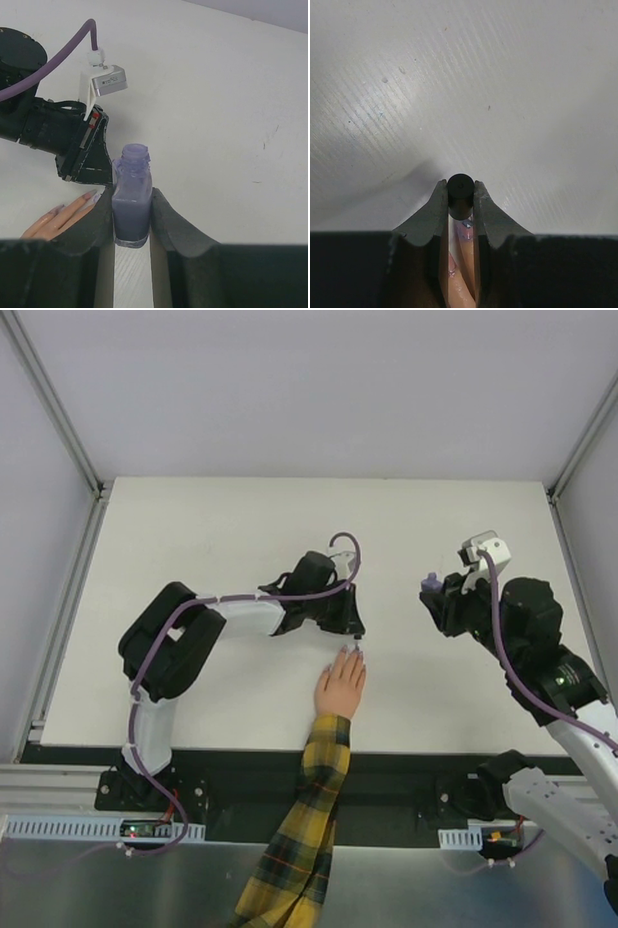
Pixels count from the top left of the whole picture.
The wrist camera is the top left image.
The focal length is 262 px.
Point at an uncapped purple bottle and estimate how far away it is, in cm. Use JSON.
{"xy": [132, 203], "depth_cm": 11.6}
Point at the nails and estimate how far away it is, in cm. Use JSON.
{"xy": [91, 193], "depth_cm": 42.3}
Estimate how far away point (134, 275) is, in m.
0.372
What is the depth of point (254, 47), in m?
0.527
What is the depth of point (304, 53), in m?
0.510
